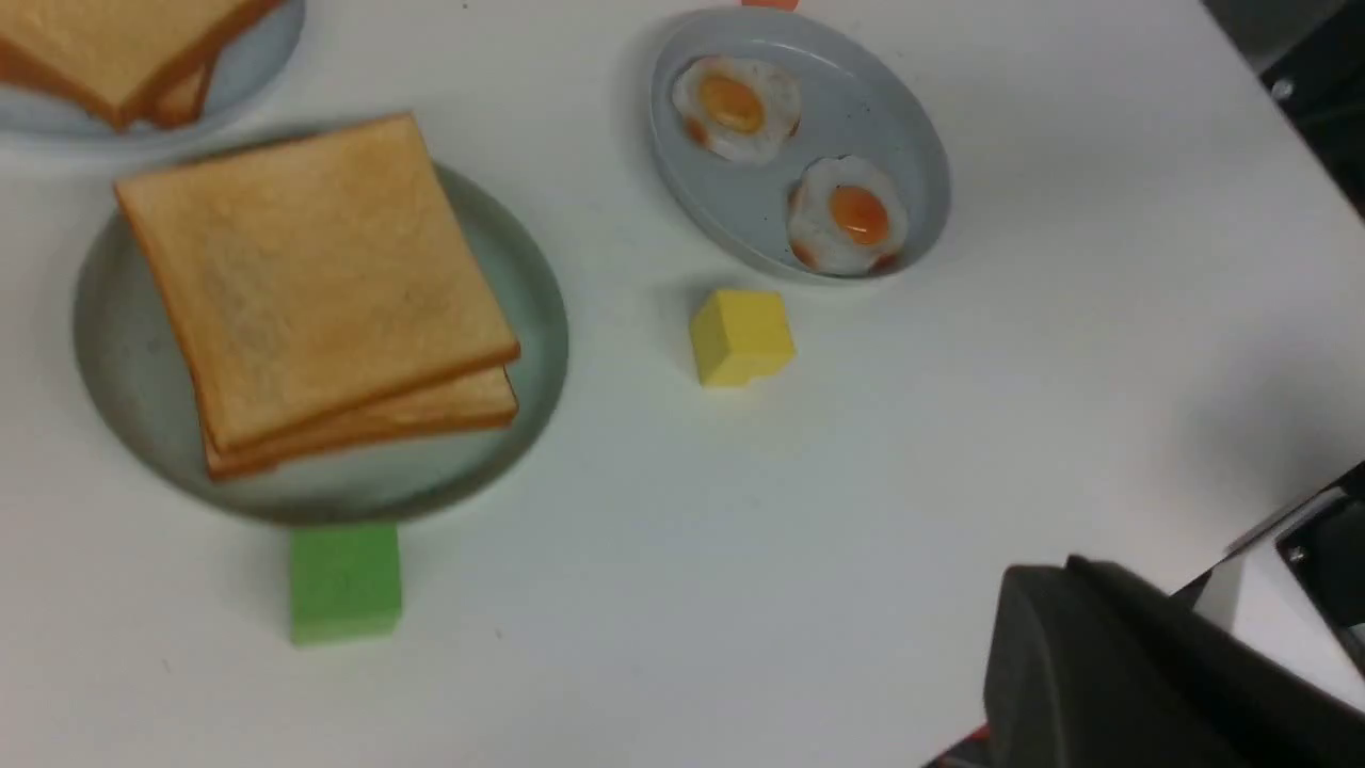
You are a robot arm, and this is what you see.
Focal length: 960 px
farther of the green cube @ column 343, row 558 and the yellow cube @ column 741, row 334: The yellow cube
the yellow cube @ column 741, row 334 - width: 4.5 centimetres
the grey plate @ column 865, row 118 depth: 58.3 centimetres
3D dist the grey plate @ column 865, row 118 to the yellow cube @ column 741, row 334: 21.9 centimetres
